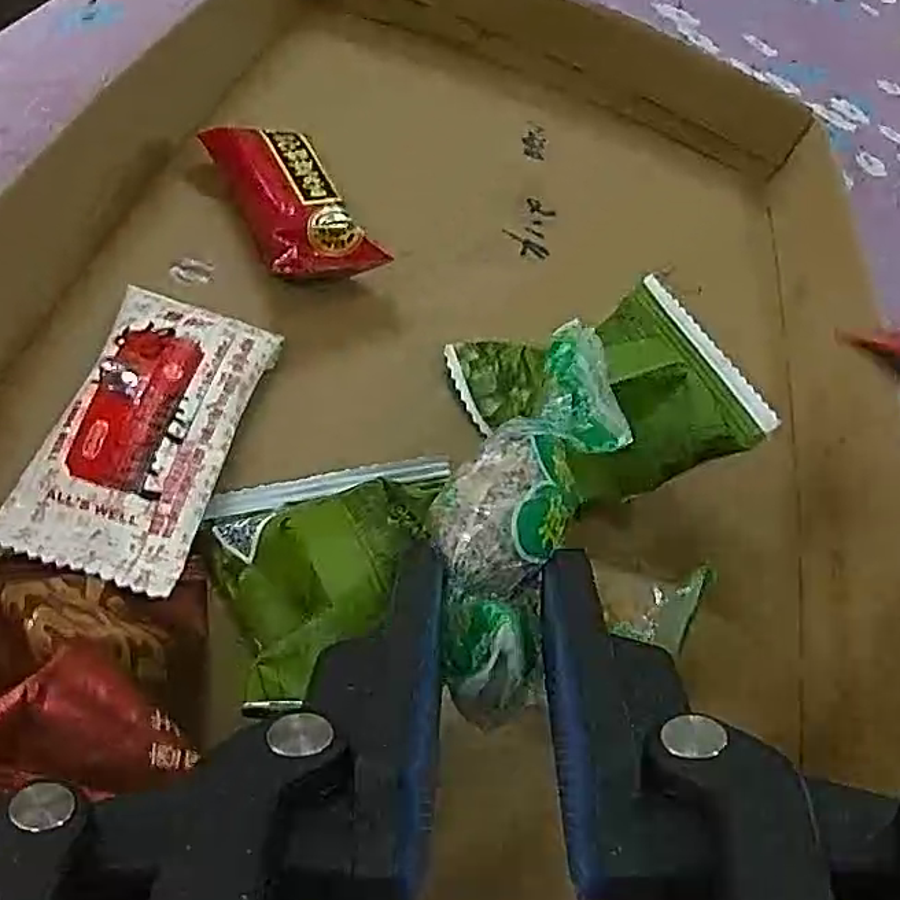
Input: Of right or left, which half of the picture contains the dark red foil packet @ (305,232)?
Output: left
Input: With y measured downward from the top of the image, whose center has the higher y number, the dark red foil packet @ (305,232) or the green-wrapped candy @ (686,399)?
Output: the green-wrapped candy
Input: In a selfie-style mirrored version of this photo, is the green-wrapped candy @ (686,399) on the left side?
Output: yes
Input: If a crop mistakenly cut the green-wrapped candy @ (686,399) out of the photo, which half was kept, left or right?
Output: left
